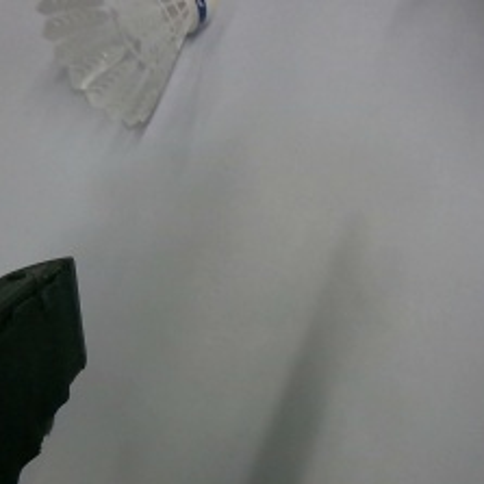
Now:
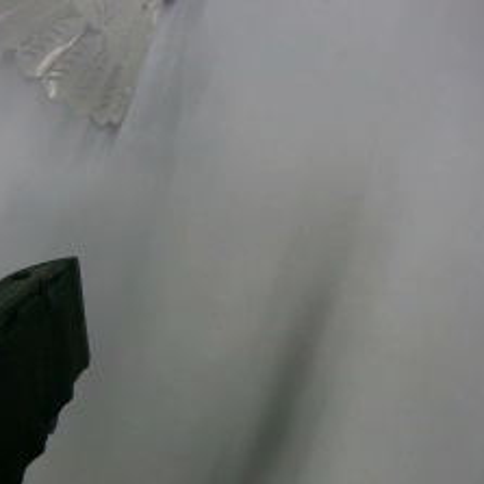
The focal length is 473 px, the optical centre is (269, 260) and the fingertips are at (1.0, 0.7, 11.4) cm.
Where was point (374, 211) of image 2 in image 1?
[358, 204]
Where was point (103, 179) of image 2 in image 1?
[128, 169]
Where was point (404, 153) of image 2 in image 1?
[384, 155]
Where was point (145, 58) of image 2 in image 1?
[171, 78]
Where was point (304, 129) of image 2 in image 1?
[299, 134]
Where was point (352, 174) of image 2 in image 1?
[339, 173]
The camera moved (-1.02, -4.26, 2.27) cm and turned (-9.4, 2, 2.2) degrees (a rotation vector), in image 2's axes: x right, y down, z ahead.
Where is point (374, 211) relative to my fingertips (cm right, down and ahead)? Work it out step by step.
In image 1: (358, 204)
Lens distortion: small
Corrected for the turn = (358, 204) rotated by (9.4, -2, -2.2) degrees = (340, 120)
Disparity in y = 120 − 211 = -91 px
Pixels from centre = 120 − 260 = -140 px
Depth = (focal length × move down − pixels from centre × move ahead) / disparity = (473 × (-4.26) − (-140) × 2.27) / (-91) = (-2014.98 − (-317.8)) / (-91) = -1697.18 / (-91) = 18.7 cm
Right of the camera = (x − centre x) × depth / focal length = (374 − 269) × 18.7 / 473 = 4.2 cm
Down from the camera = (y − centre y) × depth / focal length = (211 − 260) × 18.7 / 473 = -1.9 cm
Offset = (right, down, depth) − fingertips = (4.2, -1.9, 18.7) − (1.0, 0.7, 11.4) = (3.2, -2.6, 7.3) cm
Between the fingers? no
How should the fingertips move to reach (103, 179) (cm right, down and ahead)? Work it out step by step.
In image 1: (128, 169)
Lens distortion: small
Corrected for the turn = (128, 169) rotated by (9.4, -2, -2.2) degrees = (98, 90)
Disparity in y = 90 − 179 = -89 px
Pixels from centre = 90 − 260 = -170 px
Depth = (focal length × move down − pixels from centre × move ahead) / disparity = (473 × (-4.26) − (-170) × 2.27) / (-89) = (-2014.98 − (-385.9)) / (-89) = -1629.08 / (-89) = 18.3 cm
Right of the camera = (x − centre x) × depth / focal length = (103 − 269) × 18.3 / 473 = -6.4 cm
Down from the camera = (y − centre y) × depth / focal length = (179 − 260) × 18.3 / 473 = -3.1 cm
Offset = (right, down, depth) − fingertips = (-6.4, -3.1, 18.3) − (1.0, 0.7, 11.4) = (-7.4, -3.8, 6.9) cm
Between the fingers? no
